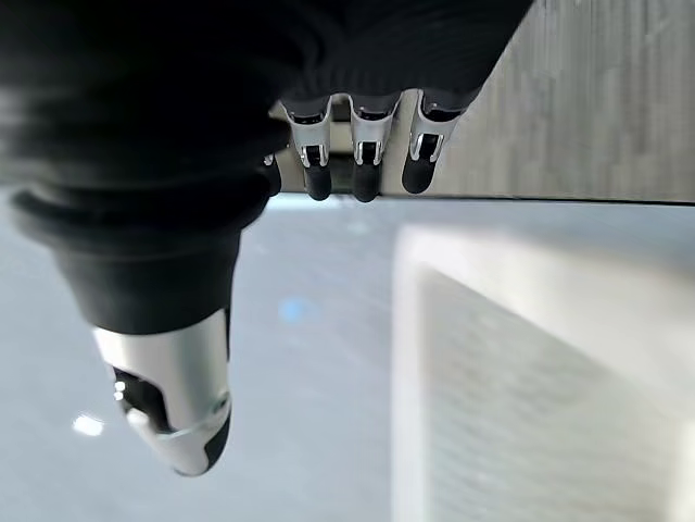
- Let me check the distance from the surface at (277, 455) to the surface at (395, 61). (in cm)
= 50
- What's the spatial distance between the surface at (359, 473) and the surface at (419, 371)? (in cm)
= 16
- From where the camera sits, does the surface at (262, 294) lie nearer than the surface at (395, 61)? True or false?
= False.
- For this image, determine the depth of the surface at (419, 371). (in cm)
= 46
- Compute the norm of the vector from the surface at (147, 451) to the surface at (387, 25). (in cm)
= 59
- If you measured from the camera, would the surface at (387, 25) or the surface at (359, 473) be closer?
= surface at (387, 25)
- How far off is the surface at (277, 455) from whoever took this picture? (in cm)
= 47
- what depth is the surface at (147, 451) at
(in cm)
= 49
